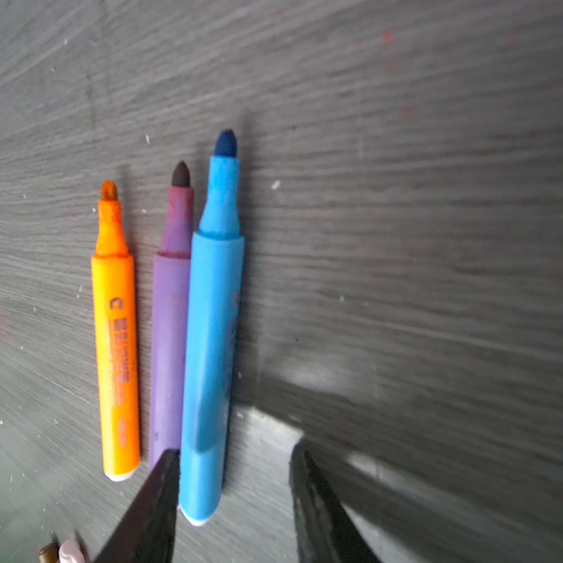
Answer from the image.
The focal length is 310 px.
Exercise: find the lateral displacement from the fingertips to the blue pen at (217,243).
0.4 centimetres left.

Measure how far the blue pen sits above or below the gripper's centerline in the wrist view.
5.9 centimetres up.

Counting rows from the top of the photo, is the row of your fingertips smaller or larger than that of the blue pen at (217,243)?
Larger.

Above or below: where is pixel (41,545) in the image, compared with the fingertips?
Below.

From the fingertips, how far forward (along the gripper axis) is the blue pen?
1.7 centimetres.

